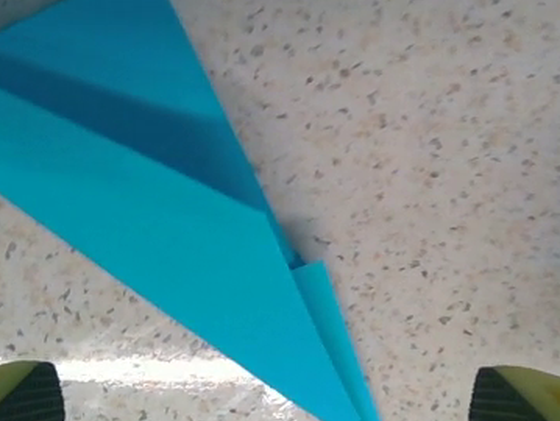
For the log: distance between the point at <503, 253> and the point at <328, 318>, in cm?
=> about 7.1 cm
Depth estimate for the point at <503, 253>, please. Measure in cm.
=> about 22.6 cm
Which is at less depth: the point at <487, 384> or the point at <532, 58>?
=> the point at <487, 384>
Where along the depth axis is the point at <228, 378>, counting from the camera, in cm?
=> about 20.1 cm
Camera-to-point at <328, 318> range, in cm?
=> about 20.5 cm
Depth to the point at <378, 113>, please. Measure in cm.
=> about 19.5 cm
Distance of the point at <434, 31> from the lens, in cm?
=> about 19.5 cm
